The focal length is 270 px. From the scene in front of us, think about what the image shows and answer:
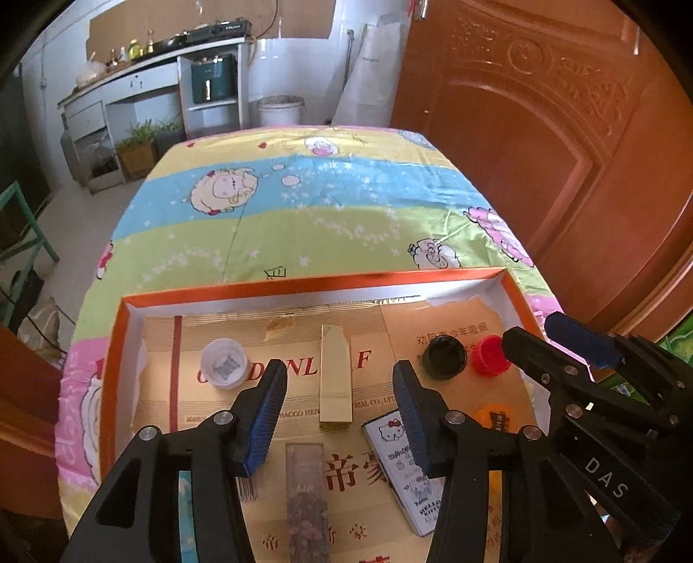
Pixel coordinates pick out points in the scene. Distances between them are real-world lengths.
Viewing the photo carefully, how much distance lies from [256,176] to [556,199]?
556 millimetres

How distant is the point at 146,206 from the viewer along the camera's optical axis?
0.252m

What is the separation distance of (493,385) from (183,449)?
191 millimetres

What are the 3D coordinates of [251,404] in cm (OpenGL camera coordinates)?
(-3.2, -3.8, -8.6)

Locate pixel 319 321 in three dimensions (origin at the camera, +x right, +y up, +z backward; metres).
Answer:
(-0.015, -0.018, -0.183)

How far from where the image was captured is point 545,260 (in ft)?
1.518

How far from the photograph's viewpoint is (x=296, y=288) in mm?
168

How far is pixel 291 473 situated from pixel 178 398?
0.087 meters

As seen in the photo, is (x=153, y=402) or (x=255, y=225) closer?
(x=153, y=402)

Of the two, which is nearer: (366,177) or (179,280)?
(179,280)

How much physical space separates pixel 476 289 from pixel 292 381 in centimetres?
16.2

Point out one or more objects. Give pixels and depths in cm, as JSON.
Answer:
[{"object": "gold box", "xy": [335, 381], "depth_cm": 14.8}, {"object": "orange tray", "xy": [303, 283], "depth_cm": 16.6}]

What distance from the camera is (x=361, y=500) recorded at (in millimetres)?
116

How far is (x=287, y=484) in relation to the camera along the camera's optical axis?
105 millimetres

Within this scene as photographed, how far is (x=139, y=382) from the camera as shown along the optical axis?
13.7cm

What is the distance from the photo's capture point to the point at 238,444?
6.8cm

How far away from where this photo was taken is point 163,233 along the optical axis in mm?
225
